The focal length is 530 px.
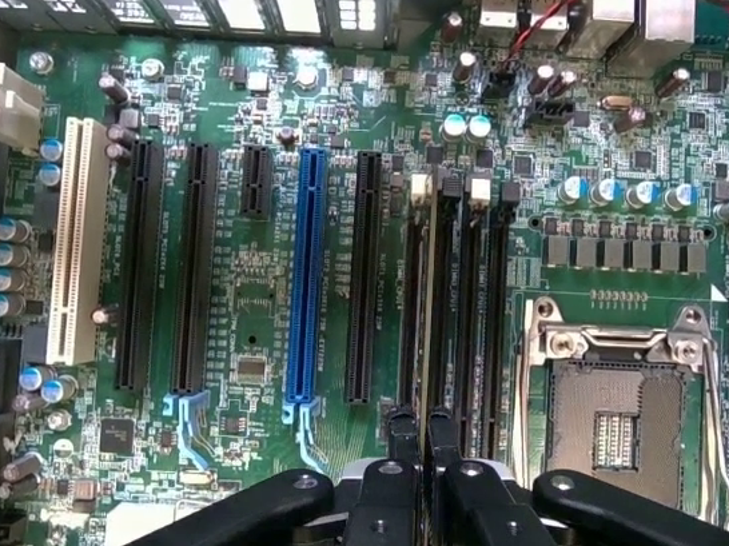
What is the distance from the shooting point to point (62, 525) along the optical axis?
19.0 cm

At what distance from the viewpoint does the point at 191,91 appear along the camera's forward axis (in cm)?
20.0

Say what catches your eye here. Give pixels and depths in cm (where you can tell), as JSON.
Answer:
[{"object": "ram", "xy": [427, 303]}, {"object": "processor socket", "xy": [612, 414], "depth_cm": 18.9}]

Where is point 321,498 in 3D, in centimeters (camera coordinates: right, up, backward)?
(-0.8, -4.1, -9.6)

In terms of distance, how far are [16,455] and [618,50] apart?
264mm

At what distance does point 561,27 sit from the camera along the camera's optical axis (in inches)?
7.23

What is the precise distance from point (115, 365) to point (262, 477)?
0.066 meters

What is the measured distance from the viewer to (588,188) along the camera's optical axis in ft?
0.642

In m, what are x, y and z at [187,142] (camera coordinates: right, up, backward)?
(-0.066, 0.049, -0.198)

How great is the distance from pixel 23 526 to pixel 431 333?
0.534 feet

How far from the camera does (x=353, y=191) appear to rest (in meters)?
0.197

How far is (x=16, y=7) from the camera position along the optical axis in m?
0.187

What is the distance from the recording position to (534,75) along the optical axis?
0.191 metres

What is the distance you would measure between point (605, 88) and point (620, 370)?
0.351 feet

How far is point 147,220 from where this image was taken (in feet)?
0.626
